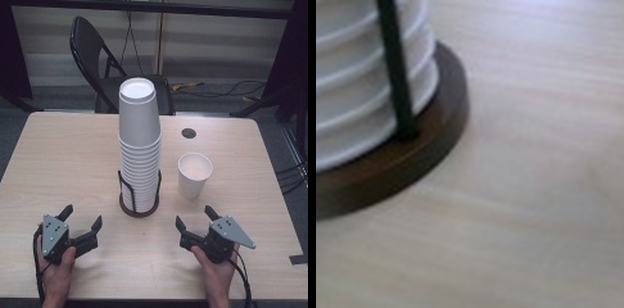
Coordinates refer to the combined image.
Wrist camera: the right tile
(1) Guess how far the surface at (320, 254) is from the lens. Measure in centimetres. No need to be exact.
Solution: 20 centimetres
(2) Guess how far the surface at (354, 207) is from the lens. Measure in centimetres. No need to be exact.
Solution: 21 centimetres
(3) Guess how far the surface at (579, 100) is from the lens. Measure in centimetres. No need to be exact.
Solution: 24 centimetres
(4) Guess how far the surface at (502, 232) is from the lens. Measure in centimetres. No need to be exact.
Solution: 19 centimetres
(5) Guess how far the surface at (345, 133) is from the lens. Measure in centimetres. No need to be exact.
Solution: 20 centimetres
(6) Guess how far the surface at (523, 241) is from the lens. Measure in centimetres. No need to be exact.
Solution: 19 centimetres
